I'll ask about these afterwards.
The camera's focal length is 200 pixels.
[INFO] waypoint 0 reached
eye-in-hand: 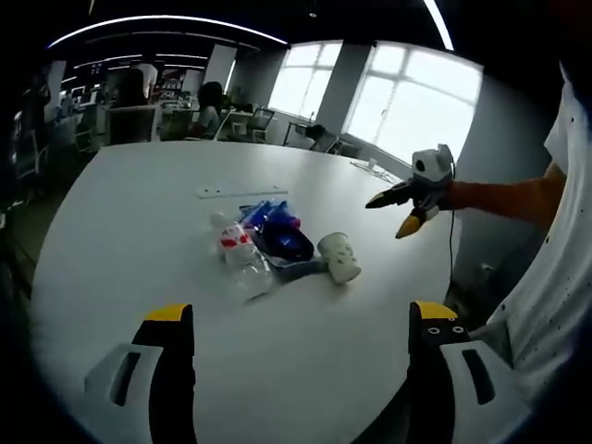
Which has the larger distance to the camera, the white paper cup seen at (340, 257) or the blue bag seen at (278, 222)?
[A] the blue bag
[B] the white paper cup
A
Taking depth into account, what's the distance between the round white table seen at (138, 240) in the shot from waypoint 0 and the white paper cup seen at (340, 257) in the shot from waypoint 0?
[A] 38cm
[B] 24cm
A
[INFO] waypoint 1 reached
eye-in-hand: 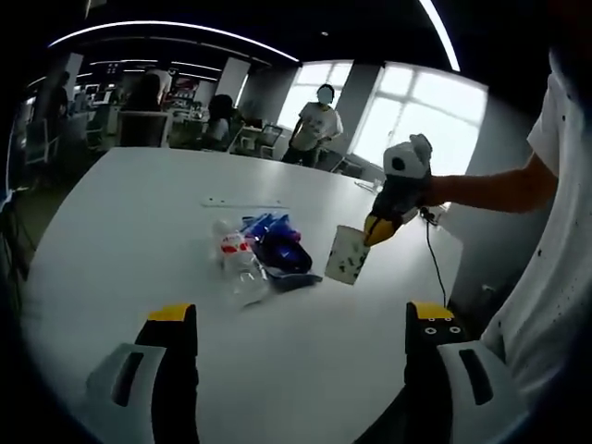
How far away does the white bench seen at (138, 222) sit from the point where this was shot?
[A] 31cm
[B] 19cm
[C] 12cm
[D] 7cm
A
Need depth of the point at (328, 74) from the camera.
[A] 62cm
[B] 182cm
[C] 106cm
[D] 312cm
D
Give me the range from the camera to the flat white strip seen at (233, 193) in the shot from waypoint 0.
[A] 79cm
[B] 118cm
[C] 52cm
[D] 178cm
C
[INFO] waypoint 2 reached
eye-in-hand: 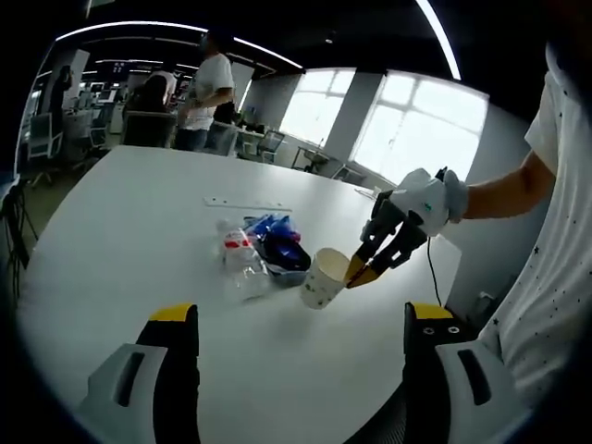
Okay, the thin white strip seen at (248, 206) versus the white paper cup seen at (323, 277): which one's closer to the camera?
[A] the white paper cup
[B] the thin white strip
A
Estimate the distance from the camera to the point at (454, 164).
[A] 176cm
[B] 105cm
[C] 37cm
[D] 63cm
A
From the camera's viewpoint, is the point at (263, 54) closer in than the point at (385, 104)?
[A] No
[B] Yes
A
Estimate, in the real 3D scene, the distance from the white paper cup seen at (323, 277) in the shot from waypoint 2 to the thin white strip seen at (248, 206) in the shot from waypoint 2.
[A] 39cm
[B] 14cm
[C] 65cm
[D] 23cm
A
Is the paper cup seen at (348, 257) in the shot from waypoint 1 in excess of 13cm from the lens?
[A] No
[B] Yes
B
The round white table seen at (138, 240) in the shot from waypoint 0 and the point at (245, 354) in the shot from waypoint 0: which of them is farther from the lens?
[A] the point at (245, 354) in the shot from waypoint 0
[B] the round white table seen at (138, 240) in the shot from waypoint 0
B
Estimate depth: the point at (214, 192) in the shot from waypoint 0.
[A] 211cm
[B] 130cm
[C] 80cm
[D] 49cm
D
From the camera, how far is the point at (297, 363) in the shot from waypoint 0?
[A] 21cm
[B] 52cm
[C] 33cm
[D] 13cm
A
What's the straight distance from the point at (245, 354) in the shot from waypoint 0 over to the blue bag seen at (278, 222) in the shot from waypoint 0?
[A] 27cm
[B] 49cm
A
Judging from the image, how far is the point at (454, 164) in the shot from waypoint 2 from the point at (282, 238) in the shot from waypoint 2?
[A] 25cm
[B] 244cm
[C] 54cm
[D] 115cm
B
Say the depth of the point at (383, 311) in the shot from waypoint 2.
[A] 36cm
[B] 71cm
A
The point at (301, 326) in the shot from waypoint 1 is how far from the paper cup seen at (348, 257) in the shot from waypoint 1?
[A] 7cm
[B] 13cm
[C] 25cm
B
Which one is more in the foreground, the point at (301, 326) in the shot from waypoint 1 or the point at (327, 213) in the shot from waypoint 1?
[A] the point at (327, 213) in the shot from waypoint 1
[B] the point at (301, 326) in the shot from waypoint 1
B
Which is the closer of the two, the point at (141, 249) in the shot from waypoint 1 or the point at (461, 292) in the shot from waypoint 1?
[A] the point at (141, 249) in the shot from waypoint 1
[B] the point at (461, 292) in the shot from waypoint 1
A
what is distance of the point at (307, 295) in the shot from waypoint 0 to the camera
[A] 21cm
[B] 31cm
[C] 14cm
B
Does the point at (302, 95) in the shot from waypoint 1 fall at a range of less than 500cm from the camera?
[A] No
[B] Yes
B
